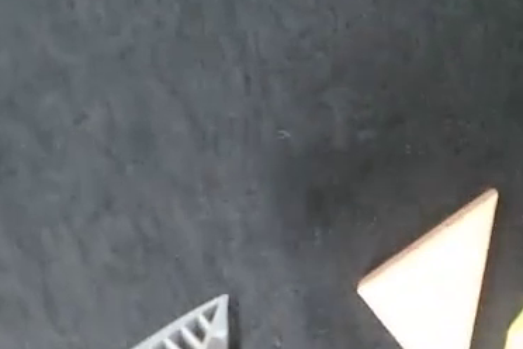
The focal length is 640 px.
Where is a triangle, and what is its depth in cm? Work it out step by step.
Location: (436, 296)
Opposite edges: (361, 280), (479, 302)
Size in pixels = √((479 - 361)² + (302 - 280)²) = 120 px
Real size ≈ 2.5 cm
Distance from the camera = focal length × real size / size in pixels = 640 × 2.5 / 120 = 13.3 cm
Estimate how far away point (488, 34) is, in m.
0.127
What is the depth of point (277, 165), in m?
0.140
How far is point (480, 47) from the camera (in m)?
0.127
